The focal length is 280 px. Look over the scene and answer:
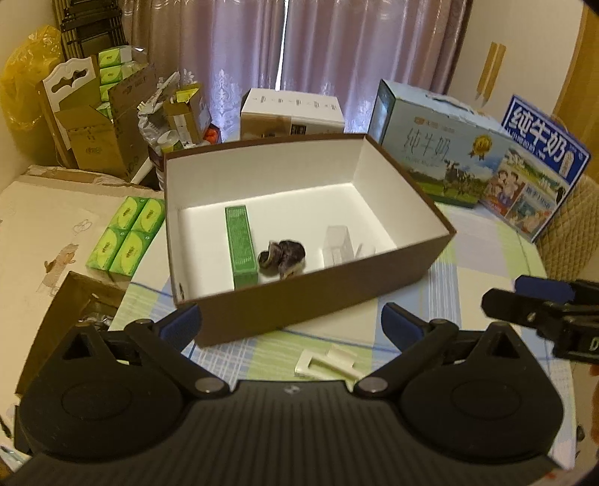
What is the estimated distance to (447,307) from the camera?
38.0cm

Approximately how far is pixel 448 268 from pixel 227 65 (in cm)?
141.9

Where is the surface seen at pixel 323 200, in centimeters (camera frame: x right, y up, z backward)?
(5.5, 7.0, -50.3)

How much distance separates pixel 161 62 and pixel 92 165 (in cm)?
79.2

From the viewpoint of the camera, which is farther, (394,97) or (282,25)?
(282,25)

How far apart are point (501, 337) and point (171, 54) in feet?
5.65

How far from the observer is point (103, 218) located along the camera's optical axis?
30.30 inches

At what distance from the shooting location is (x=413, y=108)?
39.8 cm

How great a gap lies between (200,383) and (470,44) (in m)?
1.40

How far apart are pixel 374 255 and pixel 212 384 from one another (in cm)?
23.9

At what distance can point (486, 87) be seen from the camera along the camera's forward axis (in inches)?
27.53

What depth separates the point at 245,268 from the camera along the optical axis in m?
0.32

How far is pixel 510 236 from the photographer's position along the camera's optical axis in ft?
1.68

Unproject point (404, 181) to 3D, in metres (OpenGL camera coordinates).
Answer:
(0.171, 0.089, -0.400)

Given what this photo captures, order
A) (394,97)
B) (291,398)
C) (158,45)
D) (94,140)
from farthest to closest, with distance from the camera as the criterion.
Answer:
(158,45)
(94,140)
(394,97)
(291,398)

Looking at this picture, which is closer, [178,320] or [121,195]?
[178,320]

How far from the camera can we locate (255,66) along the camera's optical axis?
1252 mm

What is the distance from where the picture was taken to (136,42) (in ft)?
3.78

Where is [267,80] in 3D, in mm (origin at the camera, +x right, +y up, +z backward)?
(-129, 813, -1269)

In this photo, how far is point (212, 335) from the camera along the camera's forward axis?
287 millimetres

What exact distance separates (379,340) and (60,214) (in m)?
1.08

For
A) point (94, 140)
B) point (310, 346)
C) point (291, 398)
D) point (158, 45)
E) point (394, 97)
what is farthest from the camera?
point (158, 45)

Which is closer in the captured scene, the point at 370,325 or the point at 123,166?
the point at 370,325
